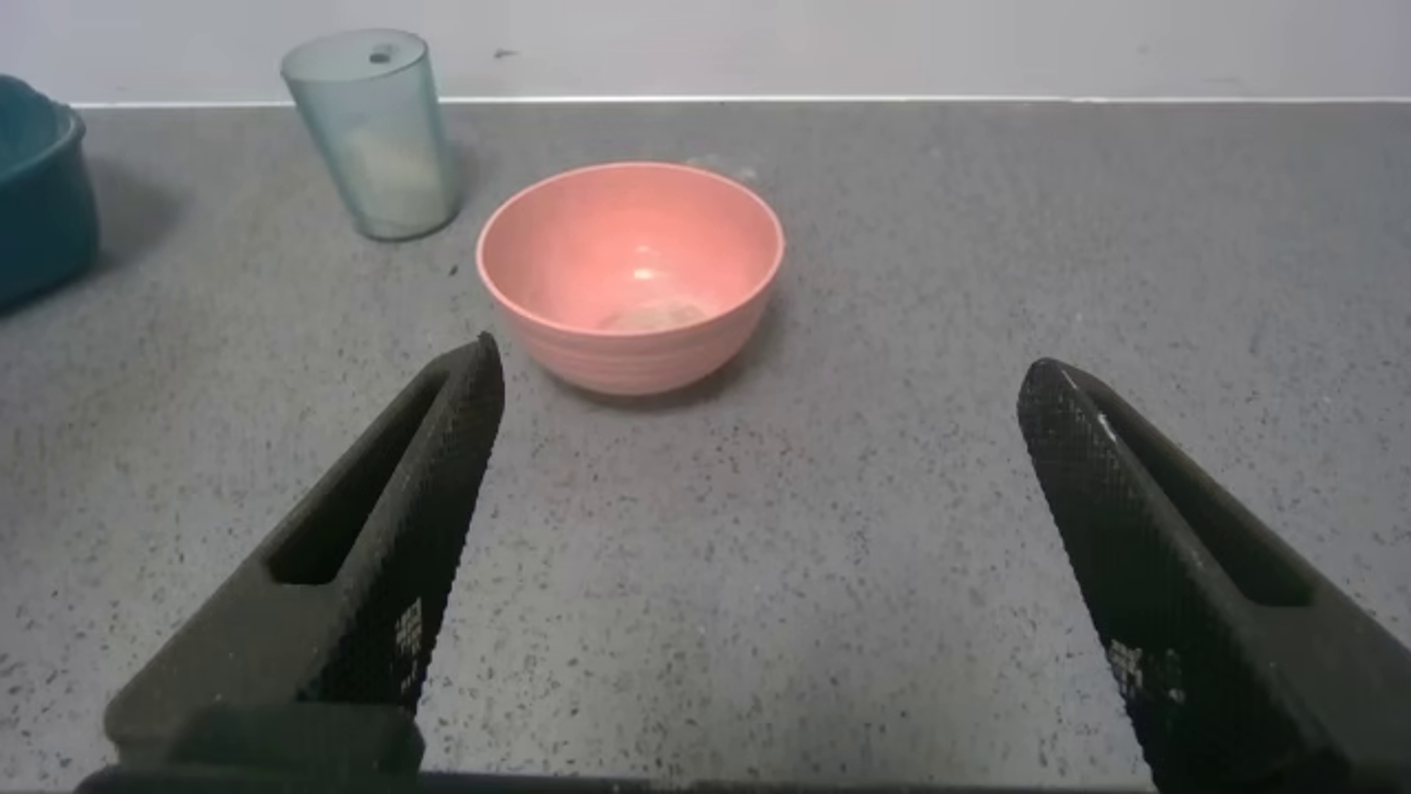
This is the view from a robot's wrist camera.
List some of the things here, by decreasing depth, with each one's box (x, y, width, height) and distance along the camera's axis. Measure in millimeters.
1. pink bowl: [476, 163, 309, 232]; 417 mm
2. translucent plastic cup: [282, 29, 179, 211]; 408 mm

